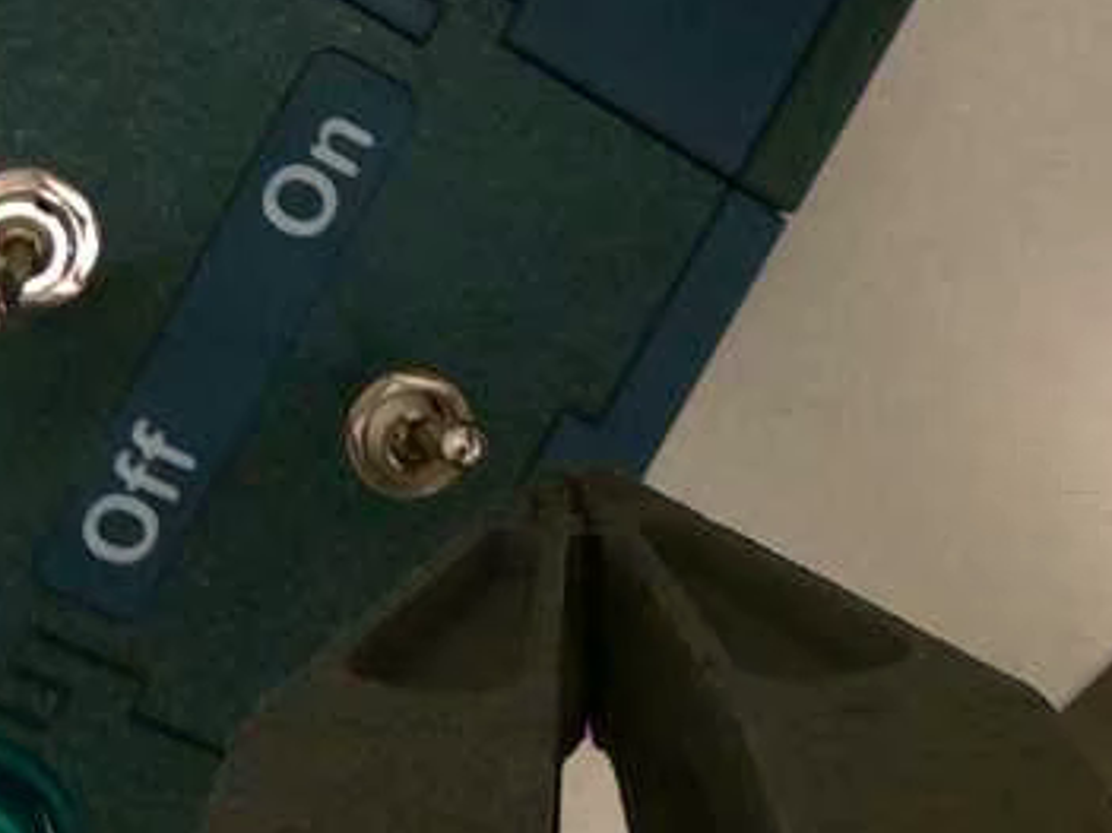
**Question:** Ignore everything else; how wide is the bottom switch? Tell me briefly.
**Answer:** The width of the bottom switch is 17 mm.

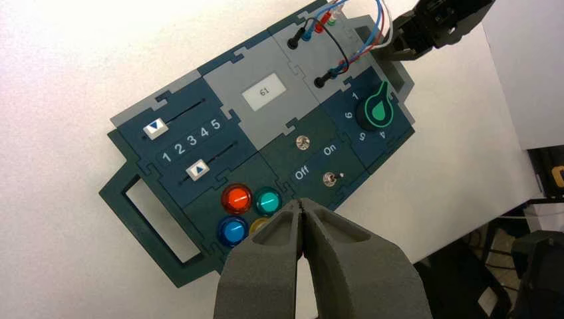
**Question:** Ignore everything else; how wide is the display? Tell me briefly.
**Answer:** The width of the display is 25 mm.

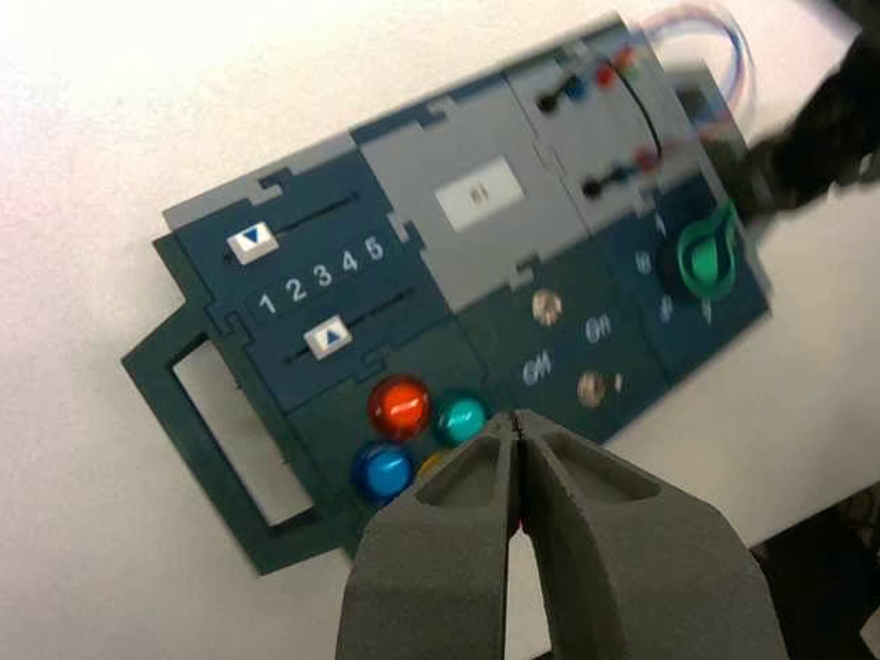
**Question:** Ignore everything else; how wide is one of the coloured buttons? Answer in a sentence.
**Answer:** The width of one of the coloured buttons is 31 mm.

